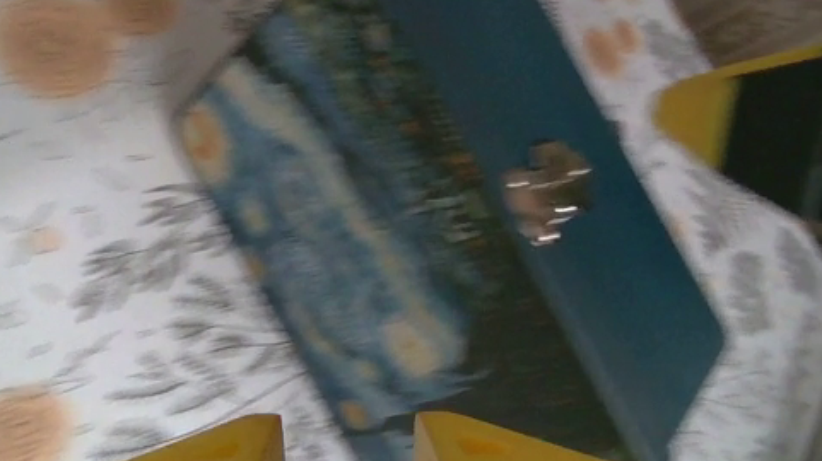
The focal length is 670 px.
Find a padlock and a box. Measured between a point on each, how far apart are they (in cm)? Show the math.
Padlock: pixel (546, 195), depth ≈ 18.0 cm
Box: pixel (440, 180), depth ≈ 18.0 cm
Gap in the image plane ≈ 2.9 cm
Depth gap = 18.0 − 18.0 = 0.0 cm
Distance = √(gap in the image plane² + depth gap²) = √(2.9² + 0.0²) = 2.9 cm
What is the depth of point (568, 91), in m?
0.20
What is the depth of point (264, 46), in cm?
20.7
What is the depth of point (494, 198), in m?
0.17
